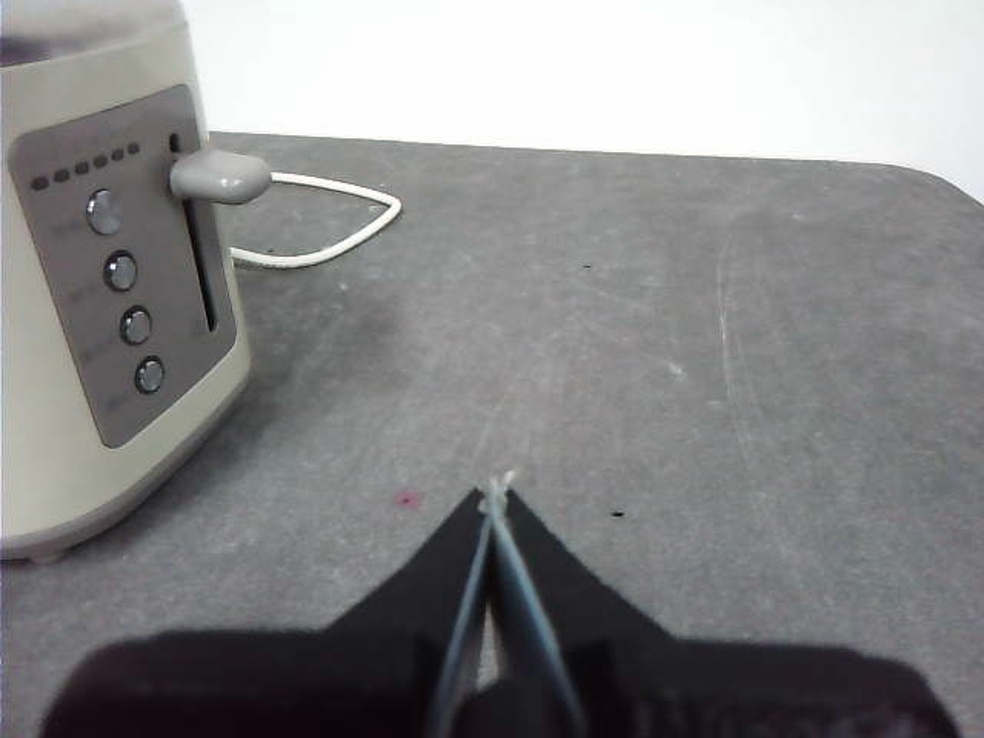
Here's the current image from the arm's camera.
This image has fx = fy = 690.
For the next grasp on the grey button at (120, 268), shift left or shift right? left
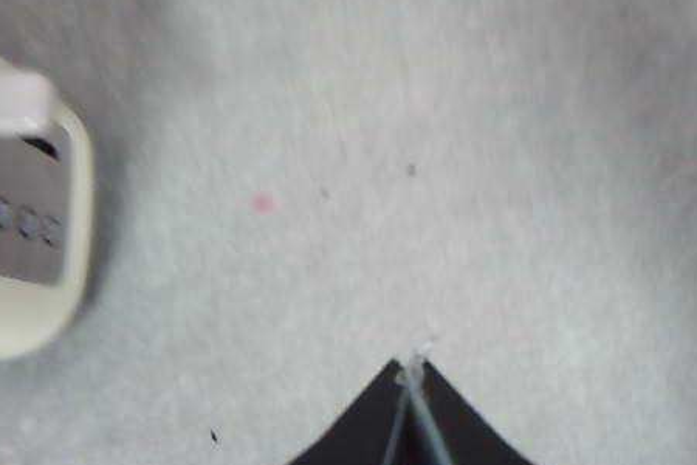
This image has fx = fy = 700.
For the next grasp on the button at (0, 210), shift left or shift right? left
